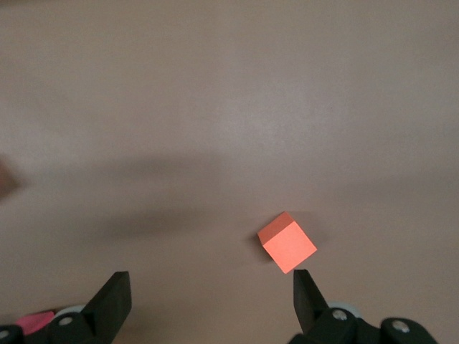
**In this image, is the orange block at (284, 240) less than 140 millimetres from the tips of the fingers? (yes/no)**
no

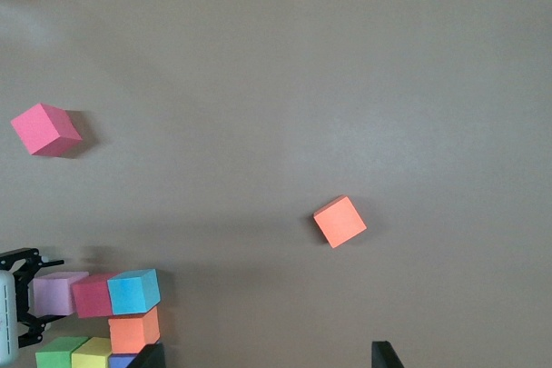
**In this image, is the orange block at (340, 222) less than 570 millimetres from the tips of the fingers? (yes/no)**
yes

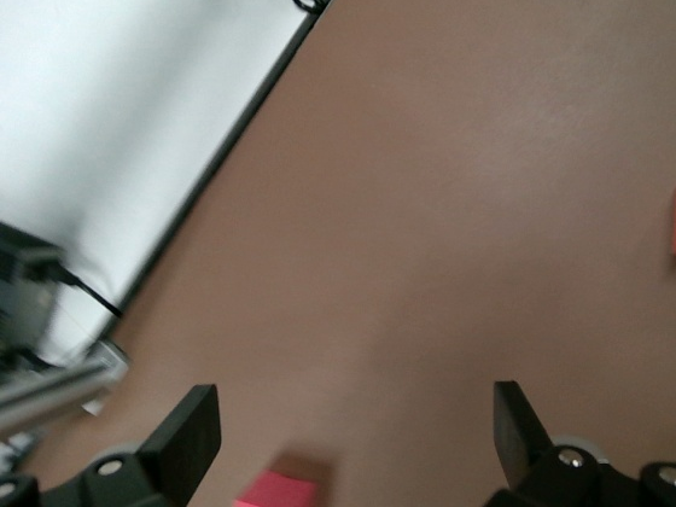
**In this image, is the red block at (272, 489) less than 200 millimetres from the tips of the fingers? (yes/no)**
no

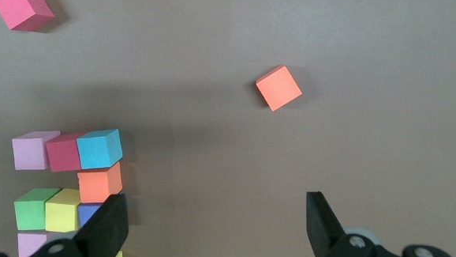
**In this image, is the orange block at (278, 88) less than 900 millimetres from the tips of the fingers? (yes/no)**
yes

